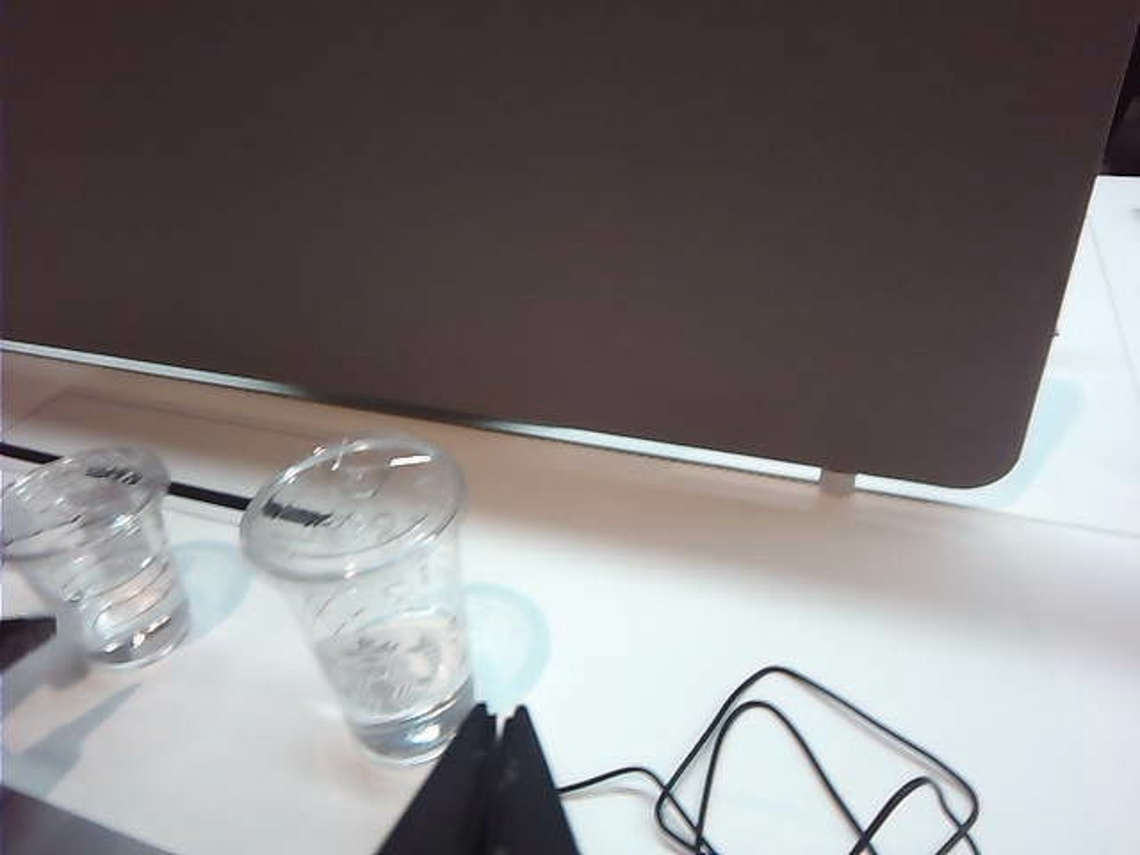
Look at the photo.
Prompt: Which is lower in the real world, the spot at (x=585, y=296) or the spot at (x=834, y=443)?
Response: spot at (x=834, y=443)

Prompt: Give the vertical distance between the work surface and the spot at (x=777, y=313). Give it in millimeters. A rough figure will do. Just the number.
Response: 143

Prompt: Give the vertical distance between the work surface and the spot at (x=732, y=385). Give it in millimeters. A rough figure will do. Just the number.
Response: 87

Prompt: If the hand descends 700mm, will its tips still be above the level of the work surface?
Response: No

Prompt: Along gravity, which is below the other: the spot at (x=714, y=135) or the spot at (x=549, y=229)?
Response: spot at (x=549, y=229)

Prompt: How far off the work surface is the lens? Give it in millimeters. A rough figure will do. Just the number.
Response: 362

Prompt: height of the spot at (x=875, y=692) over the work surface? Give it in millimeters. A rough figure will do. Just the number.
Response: 0

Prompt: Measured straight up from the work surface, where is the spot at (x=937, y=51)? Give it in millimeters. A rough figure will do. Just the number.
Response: 285

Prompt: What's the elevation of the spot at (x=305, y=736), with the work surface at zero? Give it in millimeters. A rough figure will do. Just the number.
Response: 0

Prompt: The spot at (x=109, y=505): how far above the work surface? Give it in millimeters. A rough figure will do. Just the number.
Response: 102

